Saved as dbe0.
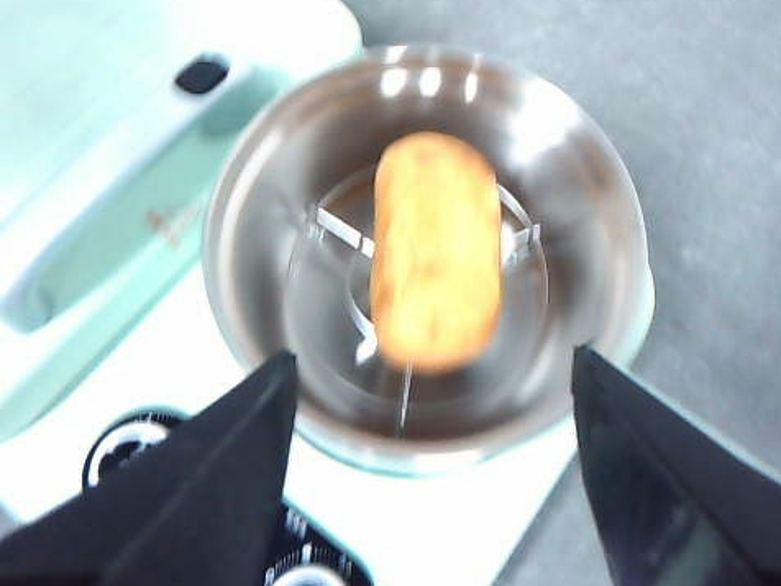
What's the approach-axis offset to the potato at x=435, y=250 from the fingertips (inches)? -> Around 5 inches
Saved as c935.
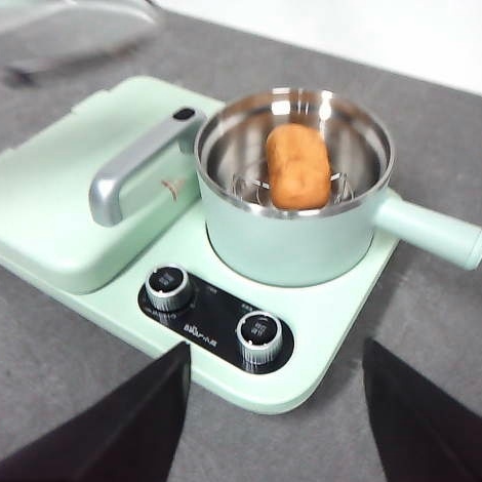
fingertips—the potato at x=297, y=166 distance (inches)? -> Around 10 inches
